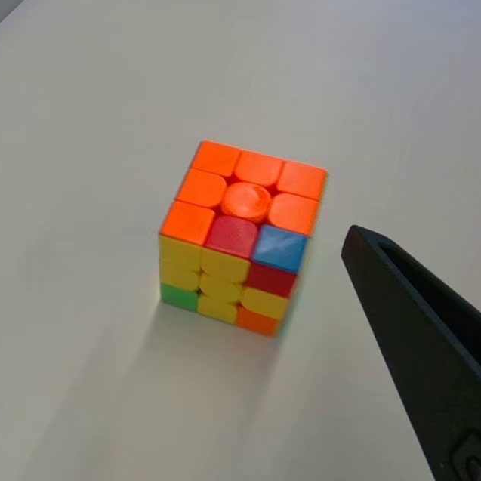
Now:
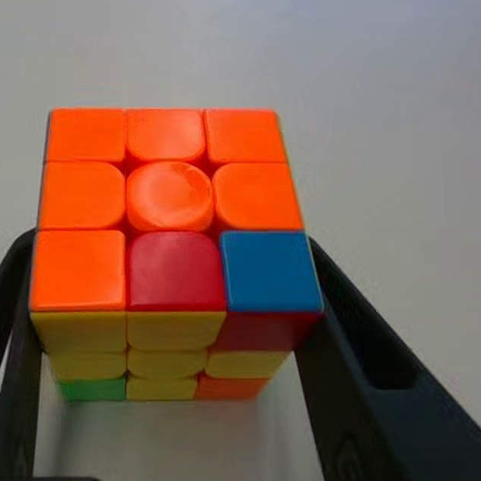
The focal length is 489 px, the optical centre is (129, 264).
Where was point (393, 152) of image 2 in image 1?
[404, 184]
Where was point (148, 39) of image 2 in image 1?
[242, 83]
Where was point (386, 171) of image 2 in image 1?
[394, 197]
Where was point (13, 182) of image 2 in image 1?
[135, 173]
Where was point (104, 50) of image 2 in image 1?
[209, 88]
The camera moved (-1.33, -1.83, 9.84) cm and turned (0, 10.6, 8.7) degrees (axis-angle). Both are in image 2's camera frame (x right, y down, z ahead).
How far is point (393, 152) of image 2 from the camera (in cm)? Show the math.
Match in image 1: (404, 184)
Lens distortion: small
With the camera's turn undone = (404, 184) rotated by (0, -10.6, -8.7) degrees = (282, 159)
Shift in x = 282 - 393 = -111 px
Pixels from centre = 282 - 129 = 153 px
Depth = (focal length × move right - pixels from centre × move ahead) / shift = (489 × (-1.33) - 153 × 9.84) / (-111) = (-650.37 - 1505.52) / (-111) = -2155.89 / (-111) = 19.4 cm
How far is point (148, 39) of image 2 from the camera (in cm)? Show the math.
Match in image 1: (242, 83)
Lens distortion: small
With the camera's turn undone = (242, 83) rotated by (0, -10.6, -8.7) degrees = (122, 79)
Shift in y = 79 - 39 = 40 px
Pixels from centre = 79 - 264 = -185 px
Depth = (focal length × move down - pixels from centre × move ahead) / shift = (489 × (-1.83) - (-185) × 9.84) / 40 = (-894.87 - (-1820.4)) / 40 = 925.53 / 40 = 23.1 cm
